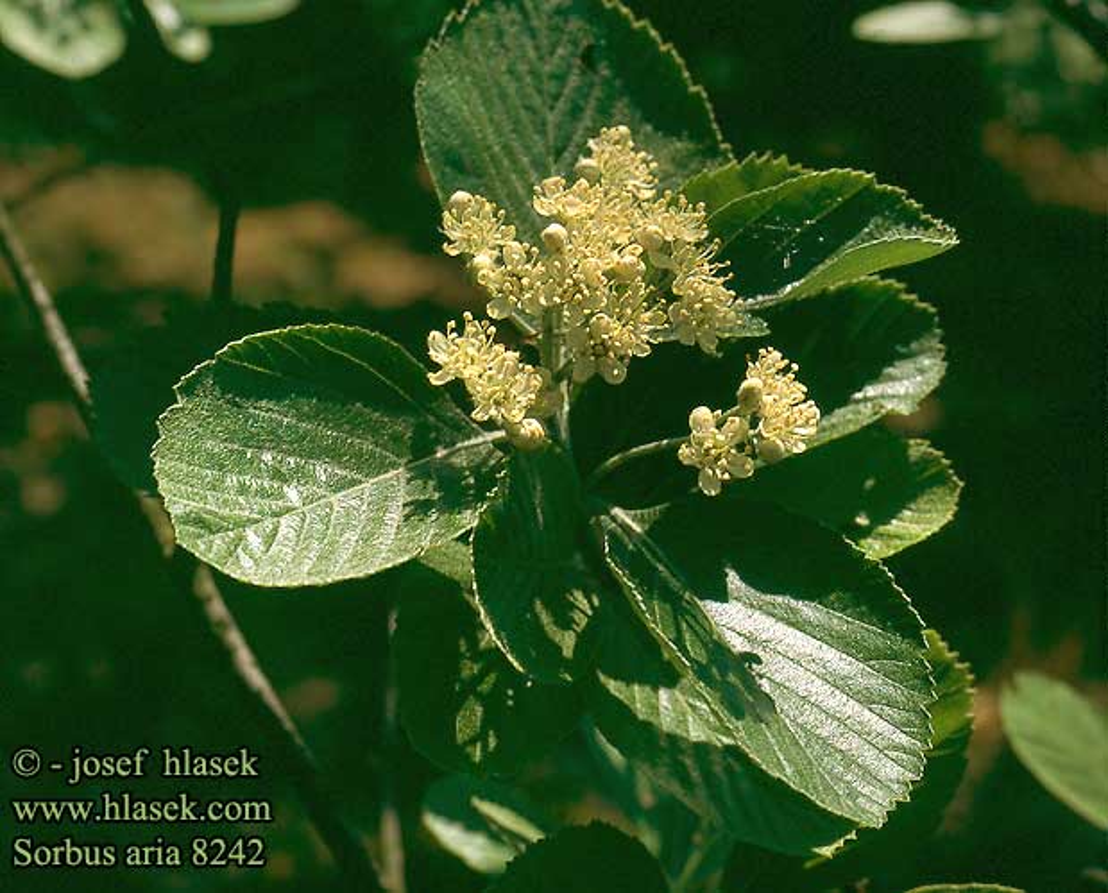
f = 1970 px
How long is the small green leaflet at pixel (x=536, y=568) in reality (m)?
0.049
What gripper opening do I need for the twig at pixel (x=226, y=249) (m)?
0.005
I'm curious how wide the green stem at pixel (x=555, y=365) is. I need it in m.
0.003
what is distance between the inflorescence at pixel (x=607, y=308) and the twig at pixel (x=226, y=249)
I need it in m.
0.120
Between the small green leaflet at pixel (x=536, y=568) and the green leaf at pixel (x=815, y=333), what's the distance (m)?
0.098
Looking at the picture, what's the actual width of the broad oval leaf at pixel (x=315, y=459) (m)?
0.053
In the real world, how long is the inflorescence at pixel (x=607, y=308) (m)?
0.094
